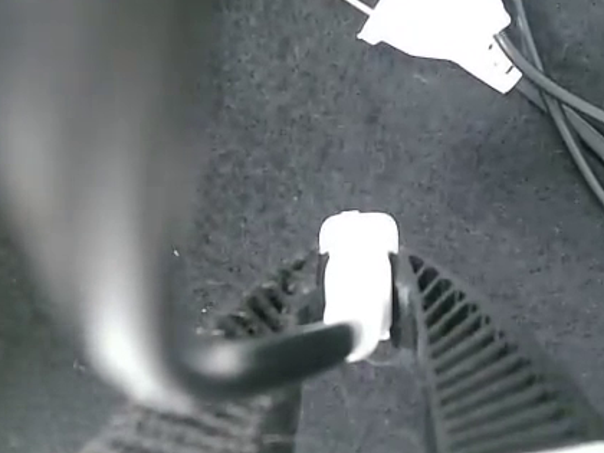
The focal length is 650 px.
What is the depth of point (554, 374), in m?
0.091
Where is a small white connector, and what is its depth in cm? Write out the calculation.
Position in the image: (358, 240)
Opposite edges: (324, 286), (393, 286)
Size in the image = 393 - 324 = 69 px
Actual size ≈ 1.3 cm
Distance from the camera = focal length · actual size / size in the image = 650 · 1.3 / 69 = 12.2 cm
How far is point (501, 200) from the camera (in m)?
0.172
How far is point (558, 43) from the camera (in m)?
0.161
